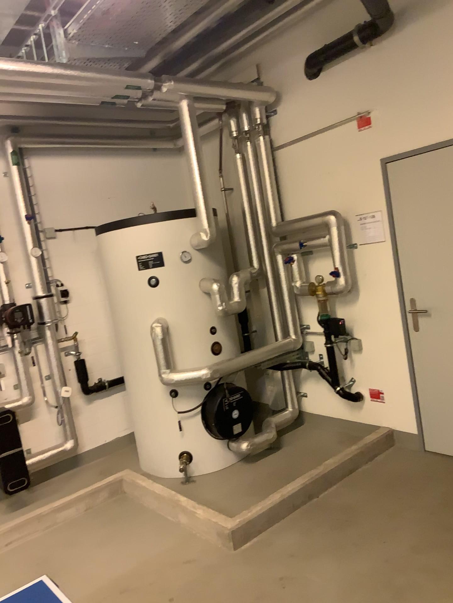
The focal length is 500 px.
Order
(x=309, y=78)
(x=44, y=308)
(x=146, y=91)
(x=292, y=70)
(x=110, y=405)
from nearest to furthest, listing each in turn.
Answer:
(x=146, y=91) < (x=309, y=78) < (x=292, y=70) < (x=44, y=308) < (x=110, y=405)

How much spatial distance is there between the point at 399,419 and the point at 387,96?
7.36 ft

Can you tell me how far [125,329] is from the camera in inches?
149

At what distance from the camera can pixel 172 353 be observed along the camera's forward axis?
3695mm

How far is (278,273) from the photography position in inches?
165

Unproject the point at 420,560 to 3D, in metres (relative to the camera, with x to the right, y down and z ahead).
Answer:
(0.93, 1.27, 2.40)

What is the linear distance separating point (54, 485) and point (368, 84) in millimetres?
3635

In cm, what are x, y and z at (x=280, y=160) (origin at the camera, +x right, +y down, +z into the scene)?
(44, -108, 403)

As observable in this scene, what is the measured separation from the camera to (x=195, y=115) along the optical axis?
14.8ft

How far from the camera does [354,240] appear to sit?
3.62 metres

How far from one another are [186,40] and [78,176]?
5.46 ft

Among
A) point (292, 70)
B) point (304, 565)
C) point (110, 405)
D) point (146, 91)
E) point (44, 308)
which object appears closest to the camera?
point (304, 565)

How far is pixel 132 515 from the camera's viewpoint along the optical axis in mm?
3258

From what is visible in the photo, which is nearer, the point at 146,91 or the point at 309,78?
the point at 146,91

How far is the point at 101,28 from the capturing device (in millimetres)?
2629

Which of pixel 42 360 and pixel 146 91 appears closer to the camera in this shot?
pixel 146 91

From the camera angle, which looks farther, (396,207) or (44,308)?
(44,308)

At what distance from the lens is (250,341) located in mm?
4523

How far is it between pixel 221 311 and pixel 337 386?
1.14m

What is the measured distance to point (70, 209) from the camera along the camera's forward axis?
14.3 feet

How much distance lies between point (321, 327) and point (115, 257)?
1.67 metres

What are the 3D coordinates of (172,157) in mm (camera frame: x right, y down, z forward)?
(-526, -1358, 4973)

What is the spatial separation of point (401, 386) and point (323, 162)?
5.65 ft
